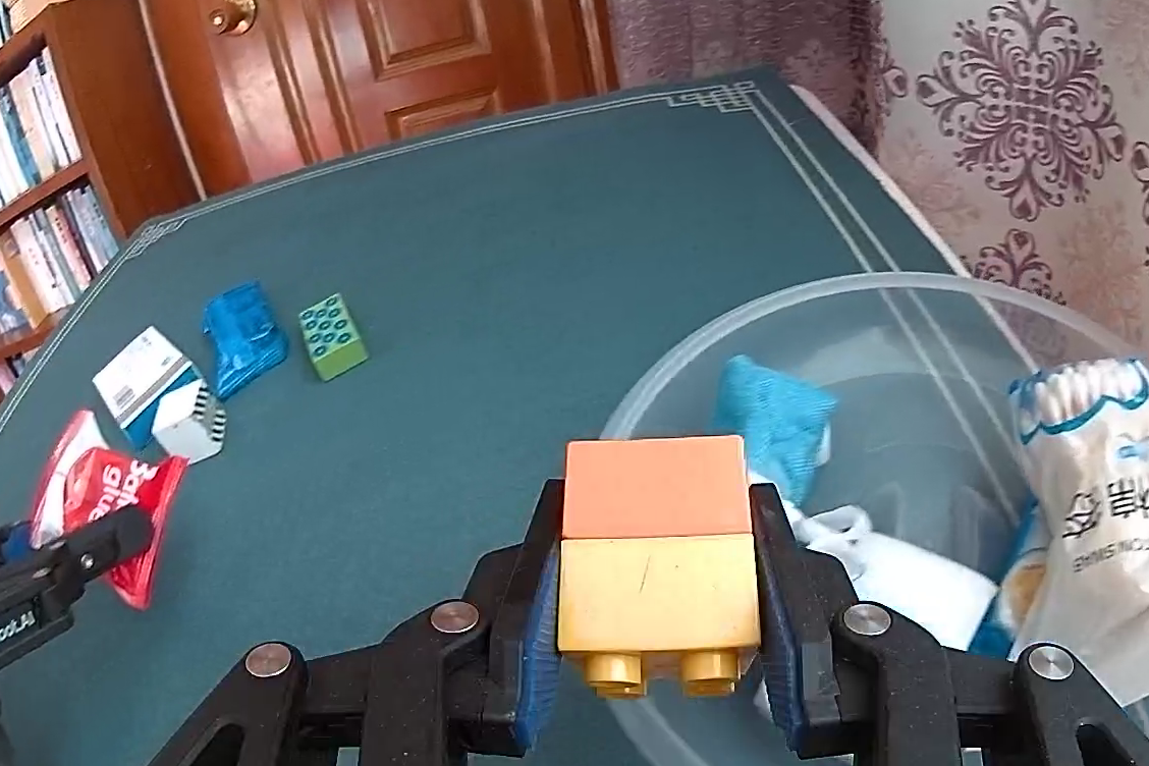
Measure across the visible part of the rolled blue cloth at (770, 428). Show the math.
Real size: about 4.2 cm
Opposite edges: (715, 402), (827, 456)
Apparent size = sqrt((827 - 715)^2 + (456 - 402)^2) = 124 px
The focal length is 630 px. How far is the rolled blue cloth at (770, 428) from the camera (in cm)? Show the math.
Depth = focal length * real size / apparent size = 630 * 4.2 / 124 = 21.3 cm
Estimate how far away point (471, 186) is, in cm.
46.6
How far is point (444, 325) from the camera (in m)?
0.331
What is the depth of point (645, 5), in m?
0.541
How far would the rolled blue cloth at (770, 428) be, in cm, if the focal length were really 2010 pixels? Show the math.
Depth = focal length * real size / apparent size = 2010 * 4.2 / 124 = 68.1 cm
